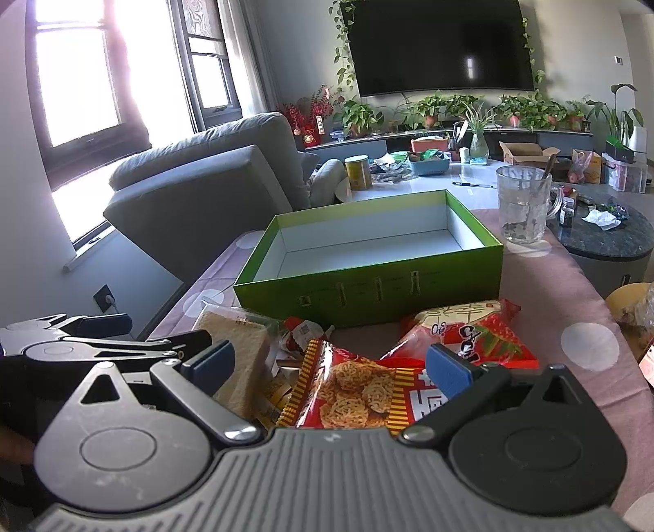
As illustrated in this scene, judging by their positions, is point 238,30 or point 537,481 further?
point 238,30

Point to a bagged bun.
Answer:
[240, 355]

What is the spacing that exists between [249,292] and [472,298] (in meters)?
0.246

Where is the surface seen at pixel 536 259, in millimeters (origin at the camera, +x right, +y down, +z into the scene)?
(280, -19, 347)

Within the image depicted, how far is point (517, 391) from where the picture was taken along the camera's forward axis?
2.86 inches

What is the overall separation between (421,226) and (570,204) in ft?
2.144

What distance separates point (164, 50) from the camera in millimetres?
1350

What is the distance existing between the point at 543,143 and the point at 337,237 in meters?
2.535

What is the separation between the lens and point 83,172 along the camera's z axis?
0.934 m

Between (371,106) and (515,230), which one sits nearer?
(515,230)

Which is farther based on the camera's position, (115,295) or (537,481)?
(115,295)

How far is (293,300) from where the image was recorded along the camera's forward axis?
0.325 meters

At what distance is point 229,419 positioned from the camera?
6.3 cm

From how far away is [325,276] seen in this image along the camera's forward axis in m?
0.307

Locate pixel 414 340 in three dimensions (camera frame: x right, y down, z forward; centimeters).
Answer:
(6.6, 5.3, 23.1)

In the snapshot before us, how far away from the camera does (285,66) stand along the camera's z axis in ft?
7.345

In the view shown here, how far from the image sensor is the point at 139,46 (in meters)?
1.130

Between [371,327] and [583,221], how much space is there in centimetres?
93.7
